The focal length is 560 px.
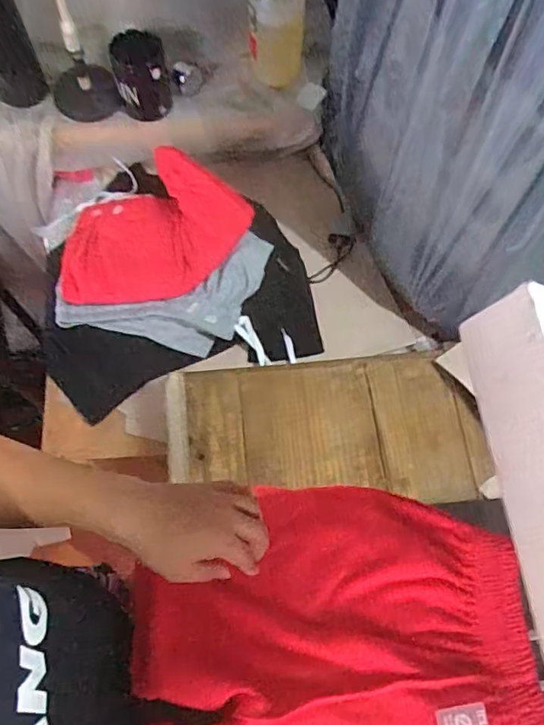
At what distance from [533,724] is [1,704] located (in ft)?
1.50

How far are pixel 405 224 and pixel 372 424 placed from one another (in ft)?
1.10

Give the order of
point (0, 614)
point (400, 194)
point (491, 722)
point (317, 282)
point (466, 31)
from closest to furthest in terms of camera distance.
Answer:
point (0, 614)
point (491, 722)
point (466, 31)
point (400, 194)
point (317, 282)

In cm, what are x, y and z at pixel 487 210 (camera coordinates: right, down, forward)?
(28.3, -19.5, 74.7)

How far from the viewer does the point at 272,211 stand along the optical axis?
1.06 meters

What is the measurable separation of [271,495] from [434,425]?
307mm

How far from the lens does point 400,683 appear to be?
487 millimetres

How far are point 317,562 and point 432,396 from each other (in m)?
0.36

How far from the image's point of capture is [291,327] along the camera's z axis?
94.1cm

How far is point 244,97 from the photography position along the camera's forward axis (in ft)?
3.62

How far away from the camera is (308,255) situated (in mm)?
1033

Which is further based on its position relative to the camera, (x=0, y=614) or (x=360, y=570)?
(x=360, y=570)

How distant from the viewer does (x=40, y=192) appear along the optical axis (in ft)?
3.66

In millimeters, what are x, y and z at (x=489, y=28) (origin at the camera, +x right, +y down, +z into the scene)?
(221, -332, 600)

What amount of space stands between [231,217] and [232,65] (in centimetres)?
32.8

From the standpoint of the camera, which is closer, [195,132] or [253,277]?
[253,277]

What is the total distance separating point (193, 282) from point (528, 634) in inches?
27.42

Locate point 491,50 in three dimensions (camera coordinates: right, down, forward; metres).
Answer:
(0.228, -0.317, 0.612)

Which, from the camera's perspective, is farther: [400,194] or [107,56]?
[107,56]

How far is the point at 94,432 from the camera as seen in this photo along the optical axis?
0.87m

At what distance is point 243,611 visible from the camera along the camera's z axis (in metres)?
0.52

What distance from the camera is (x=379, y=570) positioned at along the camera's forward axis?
1.776 feet

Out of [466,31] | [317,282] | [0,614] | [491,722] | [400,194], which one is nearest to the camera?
[0,614]
